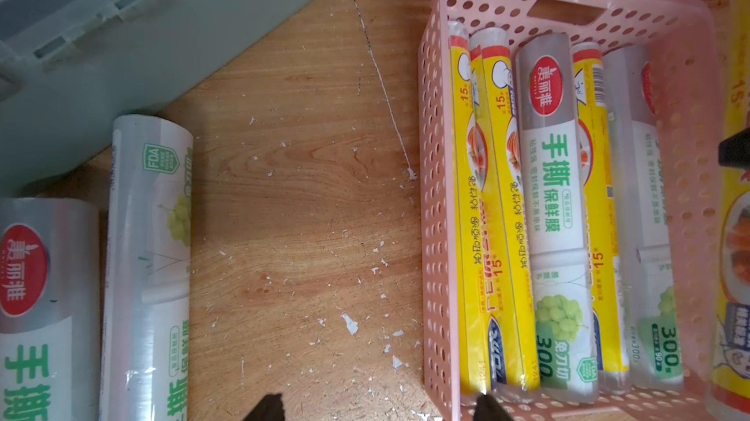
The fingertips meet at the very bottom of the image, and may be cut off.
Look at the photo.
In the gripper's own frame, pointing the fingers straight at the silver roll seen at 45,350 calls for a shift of 203 mm to the left and 51 mm down.
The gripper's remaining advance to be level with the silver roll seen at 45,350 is 73 mm.
